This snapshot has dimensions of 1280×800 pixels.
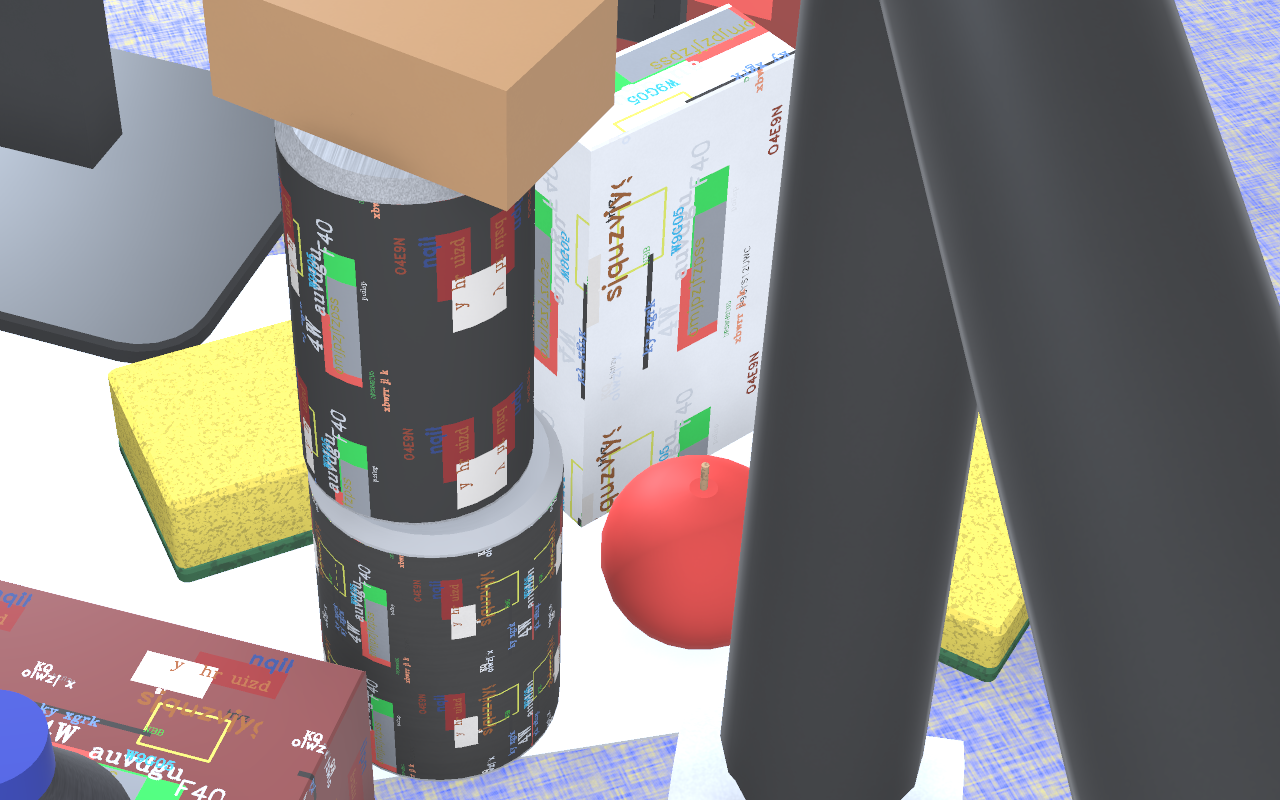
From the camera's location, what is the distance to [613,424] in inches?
30.73

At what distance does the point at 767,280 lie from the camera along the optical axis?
0.793 m

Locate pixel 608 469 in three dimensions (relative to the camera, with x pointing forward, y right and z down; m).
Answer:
(0.794, -0.011, 0.024)

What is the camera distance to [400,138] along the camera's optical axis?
56.3 centimetres

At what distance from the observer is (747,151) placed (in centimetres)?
74.4

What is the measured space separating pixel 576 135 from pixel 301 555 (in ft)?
0.859

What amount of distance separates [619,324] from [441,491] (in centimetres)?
13.3

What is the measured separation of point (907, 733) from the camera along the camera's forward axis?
0.492 meters

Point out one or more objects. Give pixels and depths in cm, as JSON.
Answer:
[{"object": "box", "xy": [661, 256], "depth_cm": 74.5}]

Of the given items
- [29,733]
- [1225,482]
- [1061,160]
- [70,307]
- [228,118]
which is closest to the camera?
[1225,482]

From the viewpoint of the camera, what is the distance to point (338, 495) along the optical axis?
64.7 cm

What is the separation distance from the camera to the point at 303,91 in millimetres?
571

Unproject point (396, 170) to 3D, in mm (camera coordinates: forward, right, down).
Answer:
(570, -60, -56)

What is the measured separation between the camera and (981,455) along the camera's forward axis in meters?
0.800

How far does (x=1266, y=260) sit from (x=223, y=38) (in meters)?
0.499

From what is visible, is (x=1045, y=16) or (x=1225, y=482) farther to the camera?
(x=1045, y=16)

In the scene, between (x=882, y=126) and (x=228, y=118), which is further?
(x=228, y=118)

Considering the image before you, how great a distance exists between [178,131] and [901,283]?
1.865 ft
